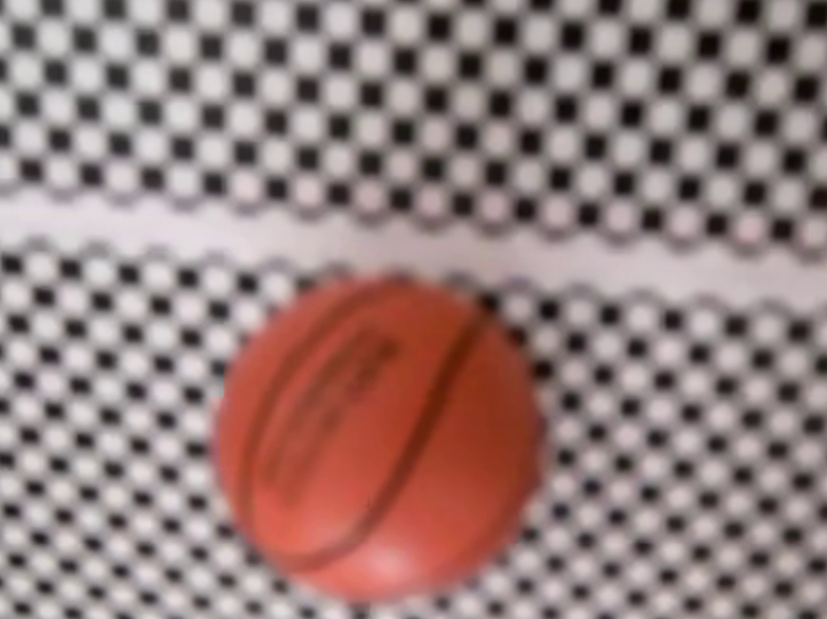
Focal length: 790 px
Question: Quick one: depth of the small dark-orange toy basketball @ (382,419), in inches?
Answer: Approximately 4.9 in.

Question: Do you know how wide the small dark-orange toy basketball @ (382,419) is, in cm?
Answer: Approximately 5.6 cm.

